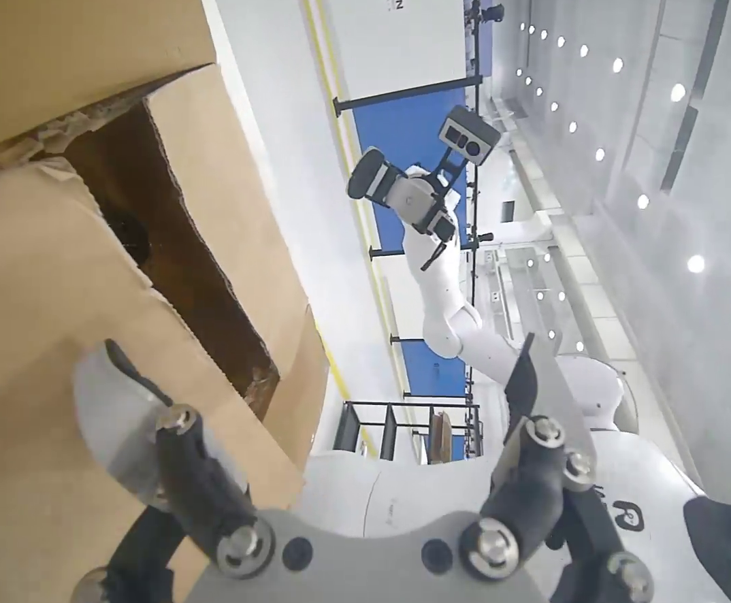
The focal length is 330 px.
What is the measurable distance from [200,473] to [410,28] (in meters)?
2.963

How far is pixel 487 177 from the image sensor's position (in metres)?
6.461

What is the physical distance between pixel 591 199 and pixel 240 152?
750.2cm

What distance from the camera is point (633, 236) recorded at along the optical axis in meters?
5.293

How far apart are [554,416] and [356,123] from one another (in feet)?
10.239

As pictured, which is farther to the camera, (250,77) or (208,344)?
(250,77)

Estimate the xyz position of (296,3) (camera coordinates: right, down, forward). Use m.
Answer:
(-0.451, -1.949, 2.154)

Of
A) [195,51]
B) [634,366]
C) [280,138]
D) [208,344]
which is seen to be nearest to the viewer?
[195,51]

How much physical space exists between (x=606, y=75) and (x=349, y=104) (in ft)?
17.802

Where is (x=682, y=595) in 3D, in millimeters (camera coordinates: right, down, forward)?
(316, 291, 263)

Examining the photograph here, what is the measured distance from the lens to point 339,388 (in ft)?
9.884

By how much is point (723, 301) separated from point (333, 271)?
4893 mm

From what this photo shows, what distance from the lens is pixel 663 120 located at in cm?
455.0

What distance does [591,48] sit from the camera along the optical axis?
557.8 centimetres

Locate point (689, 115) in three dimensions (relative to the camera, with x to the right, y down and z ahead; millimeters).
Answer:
(4388, -2549, 4165)

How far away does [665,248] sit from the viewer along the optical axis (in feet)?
15.366

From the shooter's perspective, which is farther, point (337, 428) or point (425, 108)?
point (337, 428)

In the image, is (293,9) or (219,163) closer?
(219,163)

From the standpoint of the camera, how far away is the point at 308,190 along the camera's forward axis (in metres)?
2.328

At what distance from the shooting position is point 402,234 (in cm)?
341.3

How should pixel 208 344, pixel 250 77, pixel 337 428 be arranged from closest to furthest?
pixel 208 344 → pixel 250 77 → pixel 337 428

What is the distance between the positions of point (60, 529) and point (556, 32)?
8.773 meters

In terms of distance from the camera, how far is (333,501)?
509mm
